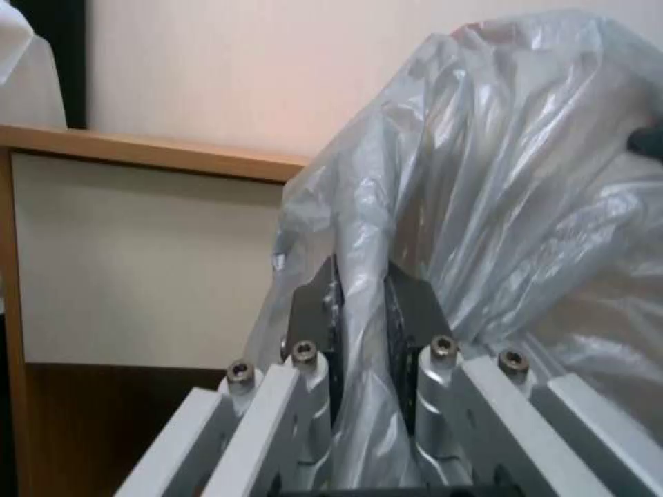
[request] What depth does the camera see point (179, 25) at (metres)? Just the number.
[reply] 0.571
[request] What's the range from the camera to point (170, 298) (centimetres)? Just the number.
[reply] 32.9
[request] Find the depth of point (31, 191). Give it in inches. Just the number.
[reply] 11.5
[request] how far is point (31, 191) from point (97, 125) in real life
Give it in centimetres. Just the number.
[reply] 34.7
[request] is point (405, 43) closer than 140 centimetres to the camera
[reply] Yes
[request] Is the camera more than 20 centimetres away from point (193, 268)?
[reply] Yes
